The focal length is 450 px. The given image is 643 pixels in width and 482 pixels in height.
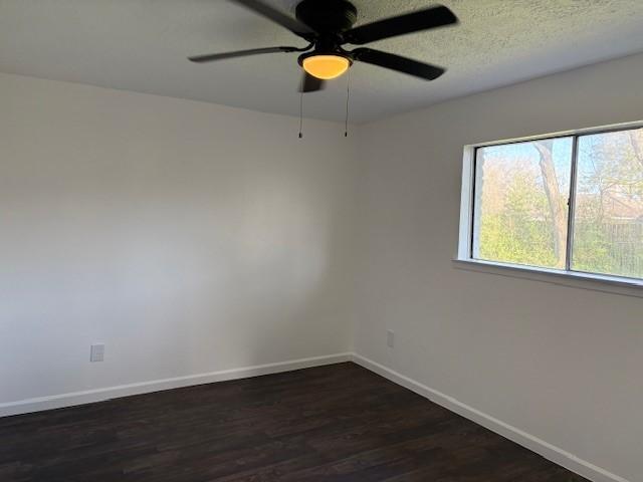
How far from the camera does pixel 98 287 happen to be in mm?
3258

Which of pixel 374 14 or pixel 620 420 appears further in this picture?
pixel 620 420

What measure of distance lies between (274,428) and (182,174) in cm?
201

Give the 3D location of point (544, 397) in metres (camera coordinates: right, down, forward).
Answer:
(1.35, 0.95, 2.71)

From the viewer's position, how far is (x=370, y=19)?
1956mm

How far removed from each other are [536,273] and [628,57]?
49.4 inches

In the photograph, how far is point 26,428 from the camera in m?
2.84

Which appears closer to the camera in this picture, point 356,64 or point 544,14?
point 544,14

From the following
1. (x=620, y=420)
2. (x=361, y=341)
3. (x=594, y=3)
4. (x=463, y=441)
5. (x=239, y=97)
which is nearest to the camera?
(x=594, y=3)

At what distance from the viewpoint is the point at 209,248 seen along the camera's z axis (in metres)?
3.65

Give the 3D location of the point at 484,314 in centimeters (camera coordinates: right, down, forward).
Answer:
(112, 51, 307)

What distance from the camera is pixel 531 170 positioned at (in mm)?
2887

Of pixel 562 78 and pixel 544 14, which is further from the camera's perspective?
pixel 562 78

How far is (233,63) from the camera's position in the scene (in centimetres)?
259

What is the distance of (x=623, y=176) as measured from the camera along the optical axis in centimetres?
241

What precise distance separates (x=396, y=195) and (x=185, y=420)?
7.87 ft

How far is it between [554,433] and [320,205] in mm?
2532

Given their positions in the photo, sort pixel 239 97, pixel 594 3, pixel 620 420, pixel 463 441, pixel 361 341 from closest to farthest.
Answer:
pixel 594 3, pixel 620 420, pixel 463 441, pixel 239 97, pixel 361 341

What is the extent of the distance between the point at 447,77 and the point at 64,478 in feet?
10.2

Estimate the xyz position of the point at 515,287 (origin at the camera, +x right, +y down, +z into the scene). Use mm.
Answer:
(1250, 301, 2867)

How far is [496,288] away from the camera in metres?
2.99

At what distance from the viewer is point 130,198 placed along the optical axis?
333 centimetres

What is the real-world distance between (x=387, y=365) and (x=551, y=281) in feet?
5.72
